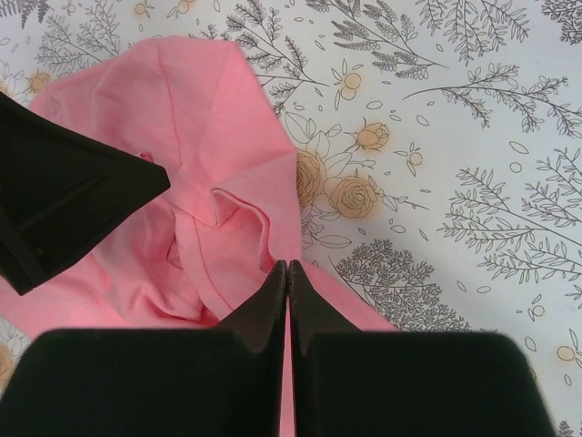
**Question:** the depth at pixel [378, 72] (mm)? A rough figure will do. Don't use digits.
**Answer:** Two hundred twenty-three millimetres

**Question:** Please tell me the depth of pixel [103, 218] as seen from the camera. Answer in mm. A rough figure will do. Don't use digits.
**Answer:** One hundred sixty millimetres

**Question:** Say how far pixel [8, 292] is from pixel [445, 273]. Answer in mm. A rough figure will do. Don't use digits.
**Answer:** Three hundred eighteen millimetres

**Question:** Kindly provide the distance between pixel [119, 232] and pixel [115, 110]. Answer in mm. A rough figure will do. Don't use digits.
**Answer:** Ninety-nine millimetres

**Question:** I'd like the distance from the camera to pixel [445, 273]. Answer in mm. A rough figure will do. Don't use digits.
**Answer:** Two hundred thirteen millimetres

**Question:** Compare the depth of pixel [462, 248] and pixel [115, 110]. Which is farther?
**Answer:** Pixel [115, 110]

